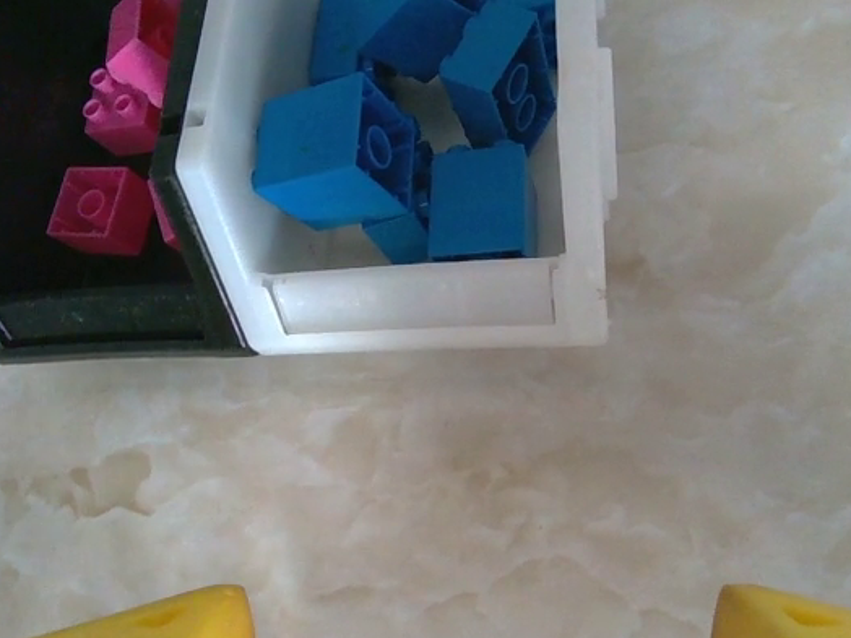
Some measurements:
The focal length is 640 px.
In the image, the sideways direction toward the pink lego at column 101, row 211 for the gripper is left.
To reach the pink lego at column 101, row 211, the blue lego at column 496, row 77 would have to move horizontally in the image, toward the left.
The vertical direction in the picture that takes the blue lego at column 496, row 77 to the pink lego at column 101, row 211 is down.
